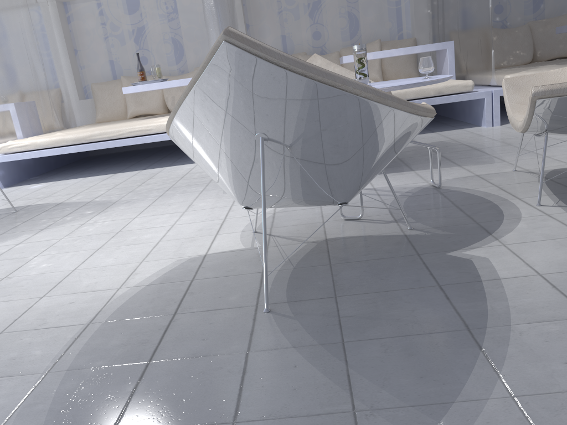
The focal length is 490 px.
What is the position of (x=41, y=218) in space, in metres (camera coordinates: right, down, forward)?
(-1.47, 0.04, 2.99)

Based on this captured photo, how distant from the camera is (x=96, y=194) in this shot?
354 centimetres

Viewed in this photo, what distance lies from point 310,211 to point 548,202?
1.00 metres

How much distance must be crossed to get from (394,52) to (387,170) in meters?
2.23

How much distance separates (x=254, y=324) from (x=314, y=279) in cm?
30

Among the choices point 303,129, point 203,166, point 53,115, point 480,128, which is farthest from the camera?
point 53,115

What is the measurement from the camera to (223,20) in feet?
15.2

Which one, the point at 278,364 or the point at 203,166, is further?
the point at 203,166

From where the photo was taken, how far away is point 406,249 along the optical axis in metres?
1.69

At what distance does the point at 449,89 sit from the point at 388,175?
5.39ft

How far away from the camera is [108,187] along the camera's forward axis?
377 cm

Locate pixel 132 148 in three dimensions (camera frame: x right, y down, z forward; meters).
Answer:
(-1.95, -0.82, 6.31)

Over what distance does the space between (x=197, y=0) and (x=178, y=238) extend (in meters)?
4.70

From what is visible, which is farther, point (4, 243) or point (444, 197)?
point (4, 243)

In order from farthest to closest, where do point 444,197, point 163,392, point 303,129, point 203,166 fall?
1. point 444,197
2. point 203,166
3. point 303,129
4. point 163,392

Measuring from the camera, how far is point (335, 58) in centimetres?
581

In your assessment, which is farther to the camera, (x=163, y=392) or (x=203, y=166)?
(x=203, y=166)

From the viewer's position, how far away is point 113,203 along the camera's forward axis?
10.2 feet

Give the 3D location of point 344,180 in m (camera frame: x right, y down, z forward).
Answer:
(0.18, -0.10, 1.48)

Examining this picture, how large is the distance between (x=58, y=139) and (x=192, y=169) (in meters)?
1.26

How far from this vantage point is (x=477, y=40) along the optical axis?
4.30 meters

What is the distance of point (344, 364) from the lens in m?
1.07

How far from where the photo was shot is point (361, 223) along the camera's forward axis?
2.04 meters
